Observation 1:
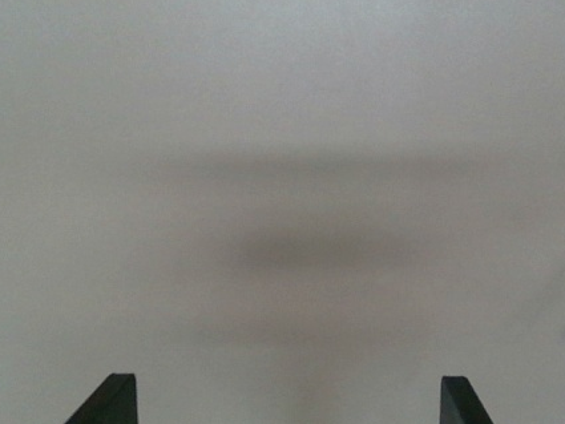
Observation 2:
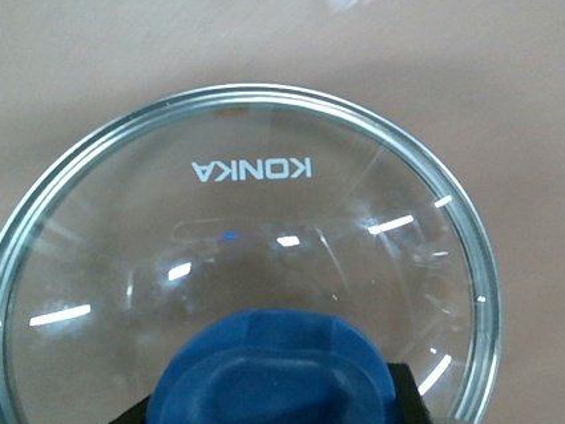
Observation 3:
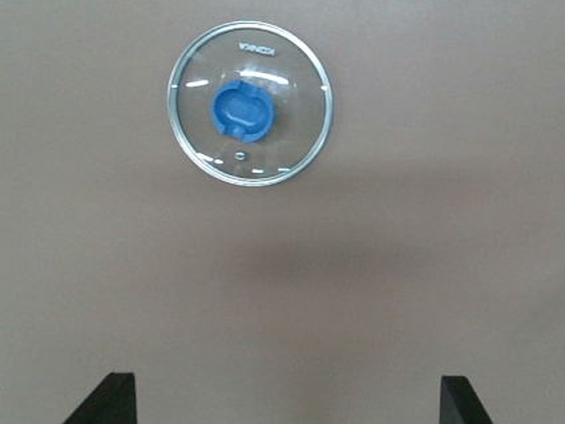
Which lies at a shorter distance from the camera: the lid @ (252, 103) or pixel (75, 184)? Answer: lid @ (252, 103)
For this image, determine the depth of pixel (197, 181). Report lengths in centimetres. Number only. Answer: 57.5
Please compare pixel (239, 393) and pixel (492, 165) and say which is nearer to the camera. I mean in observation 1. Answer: pixel (492, 165)
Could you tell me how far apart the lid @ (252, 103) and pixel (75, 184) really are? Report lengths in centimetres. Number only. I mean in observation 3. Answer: 23.3
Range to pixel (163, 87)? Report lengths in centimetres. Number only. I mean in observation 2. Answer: 21.0
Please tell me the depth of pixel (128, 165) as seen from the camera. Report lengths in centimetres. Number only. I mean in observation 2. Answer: 20.6
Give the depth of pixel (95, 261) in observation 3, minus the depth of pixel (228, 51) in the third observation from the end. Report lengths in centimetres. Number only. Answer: 8.5
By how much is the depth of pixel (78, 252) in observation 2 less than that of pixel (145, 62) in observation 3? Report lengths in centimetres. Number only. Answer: 32.9
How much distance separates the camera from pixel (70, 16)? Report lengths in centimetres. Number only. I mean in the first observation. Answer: 54.0
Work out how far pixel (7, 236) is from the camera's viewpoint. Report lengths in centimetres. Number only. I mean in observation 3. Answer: 62.2
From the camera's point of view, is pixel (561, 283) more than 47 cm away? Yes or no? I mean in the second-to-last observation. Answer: no
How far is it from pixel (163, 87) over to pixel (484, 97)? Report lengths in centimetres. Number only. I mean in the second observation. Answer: 13.7
